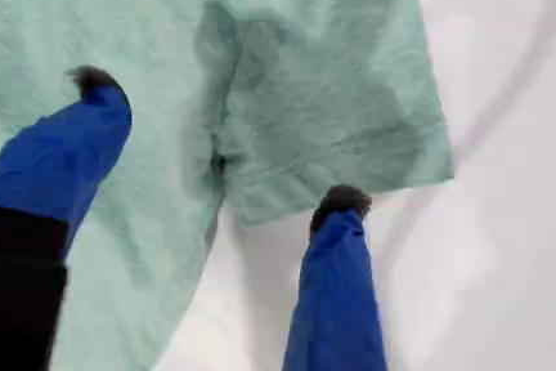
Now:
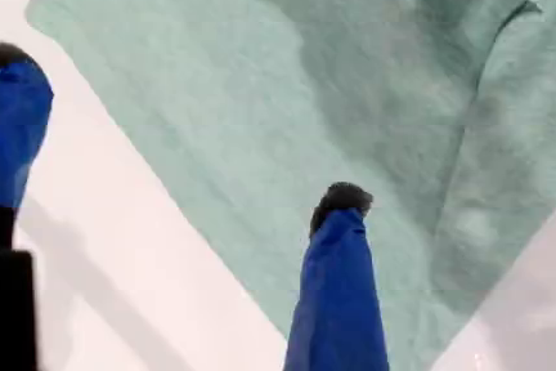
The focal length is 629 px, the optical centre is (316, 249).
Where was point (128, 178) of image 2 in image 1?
out of view
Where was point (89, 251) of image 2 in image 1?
out of view
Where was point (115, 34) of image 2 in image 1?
out of view
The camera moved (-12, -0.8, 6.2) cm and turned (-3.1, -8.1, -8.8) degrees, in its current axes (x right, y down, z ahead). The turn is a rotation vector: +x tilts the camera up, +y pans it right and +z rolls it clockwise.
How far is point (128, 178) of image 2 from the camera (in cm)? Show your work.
In image 1: out of view, so can't triangulate
Depth by eye ≈ 33.7 cm
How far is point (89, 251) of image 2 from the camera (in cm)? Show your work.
In image 1: out of view, so can't triangulate
Depth by eye ≈ 37.1 cm
